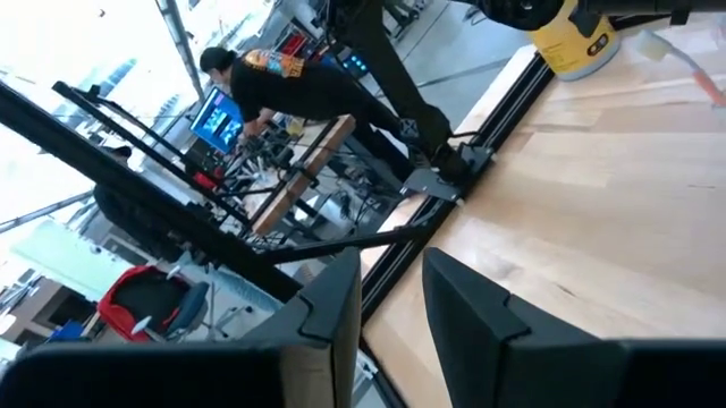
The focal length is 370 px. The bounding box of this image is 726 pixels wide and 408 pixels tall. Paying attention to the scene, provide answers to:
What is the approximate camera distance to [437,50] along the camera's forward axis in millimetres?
4406

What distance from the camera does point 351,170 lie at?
2797 mm

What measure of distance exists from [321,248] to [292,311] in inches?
21.82

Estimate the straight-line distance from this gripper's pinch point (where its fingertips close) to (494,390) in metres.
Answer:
0.05

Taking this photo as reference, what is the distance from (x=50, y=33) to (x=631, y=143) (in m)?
4.48

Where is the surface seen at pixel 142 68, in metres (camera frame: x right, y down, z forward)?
(-2.427, -1.477, 4.057)

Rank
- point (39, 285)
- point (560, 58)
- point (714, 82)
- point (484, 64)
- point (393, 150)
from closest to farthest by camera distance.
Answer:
1. point (714, 82)
2. point (560, 58)
3. point (393, 150)
4. point (484, 64)
5. point (39, 285)

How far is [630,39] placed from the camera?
2.009 feet

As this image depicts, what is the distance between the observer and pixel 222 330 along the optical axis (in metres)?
3.53

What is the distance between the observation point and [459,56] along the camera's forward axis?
12.132ft

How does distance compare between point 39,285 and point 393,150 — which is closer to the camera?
point 393,150

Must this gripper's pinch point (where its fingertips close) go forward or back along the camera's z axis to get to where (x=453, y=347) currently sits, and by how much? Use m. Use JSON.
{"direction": "back", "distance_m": 0.028}

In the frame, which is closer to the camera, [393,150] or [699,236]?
[699,236]

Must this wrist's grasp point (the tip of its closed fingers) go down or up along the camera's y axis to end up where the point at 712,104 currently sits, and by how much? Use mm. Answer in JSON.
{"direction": "up", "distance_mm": 132}

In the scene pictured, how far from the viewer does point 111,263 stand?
4.71 metres

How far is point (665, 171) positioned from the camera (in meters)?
0.42

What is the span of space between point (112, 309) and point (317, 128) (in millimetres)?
2509

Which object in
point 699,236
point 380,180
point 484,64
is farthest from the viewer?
point 484,64

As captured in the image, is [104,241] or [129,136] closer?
[129,136]

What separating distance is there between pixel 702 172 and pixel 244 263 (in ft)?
1.94

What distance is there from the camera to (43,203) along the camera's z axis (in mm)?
4415

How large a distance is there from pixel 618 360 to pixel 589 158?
0.57 meters

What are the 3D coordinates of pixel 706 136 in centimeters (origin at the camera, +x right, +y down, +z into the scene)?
(39.1, -7.3, 41.2)

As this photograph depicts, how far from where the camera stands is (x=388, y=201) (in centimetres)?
224.1

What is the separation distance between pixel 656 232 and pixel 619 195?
0.237 feet

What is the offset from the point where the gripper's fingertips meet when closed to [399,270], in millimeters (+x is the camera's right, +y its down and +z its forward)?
(62, 109, 568)

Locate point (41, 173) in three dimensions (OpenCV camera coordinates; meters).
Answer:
(-3.758, -0.320, 4.289)
